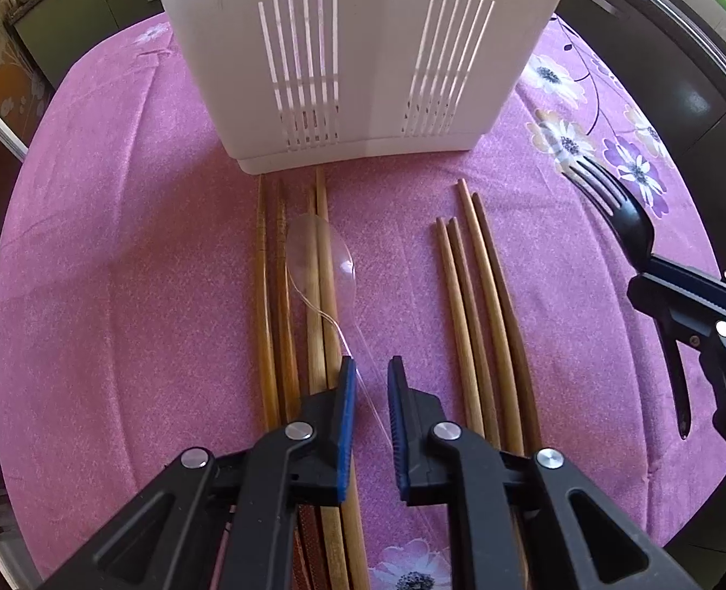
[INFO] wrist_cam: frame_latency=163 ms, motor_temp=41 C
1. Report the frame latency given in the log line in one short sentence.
The frame latency is 163 ms.
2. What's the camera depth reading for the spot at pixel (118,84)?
Somewhere near 18.6 cm.
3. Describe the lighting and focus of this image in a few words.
Evenly lit and mostly sharp.
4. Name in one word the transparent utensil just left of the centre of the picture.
Spoon
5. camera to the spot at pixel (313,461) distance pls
Around 7.3 cm.
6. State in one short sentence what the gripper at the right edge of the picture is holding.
It is holding a black fork.
